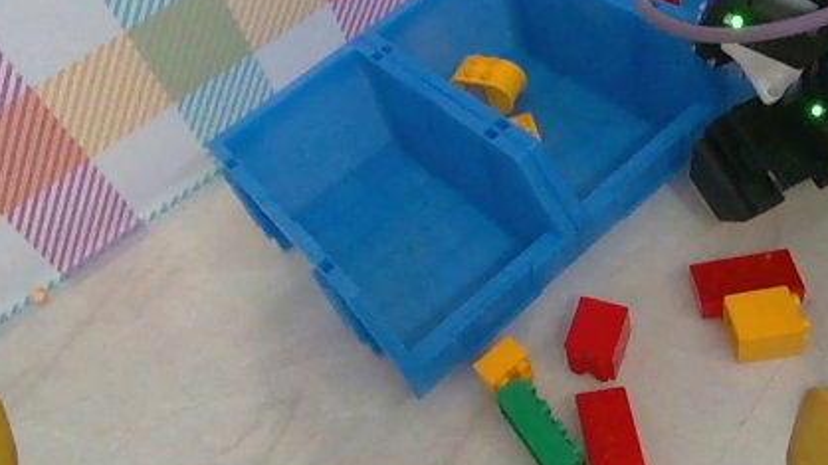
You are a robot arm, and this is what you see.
what depth is the green brick located at (525, 410) at
[millimeters] Leave out the unit.
=> 476
Quick check: fingertips to the red lego located at (595, 345), along the approach axis, how far in millimeters? Leave out the unit.
=> 316
Relative to my fingertips, how far to the side is the green brick located at (525, 410) in millimeters?
=> right 81
The red lego located at (595, 345) - right of the hand or not?
=> Yep.
